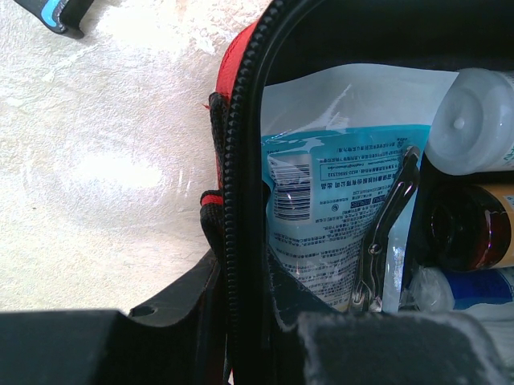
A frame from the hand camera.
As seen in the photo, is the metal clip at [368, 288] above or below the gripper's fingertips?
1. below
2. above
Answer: 1
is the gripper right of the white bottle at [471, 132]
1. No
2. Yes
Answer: 1
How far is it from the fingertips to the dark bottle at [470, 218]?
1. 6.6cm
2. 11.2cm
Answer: 2
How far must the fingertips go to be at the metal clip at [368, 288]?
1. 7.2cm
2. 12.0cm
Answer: 1
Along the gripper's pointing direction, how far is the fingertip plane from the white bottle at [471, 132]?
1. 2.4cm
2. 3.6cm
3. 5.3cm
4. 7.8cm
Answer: 2
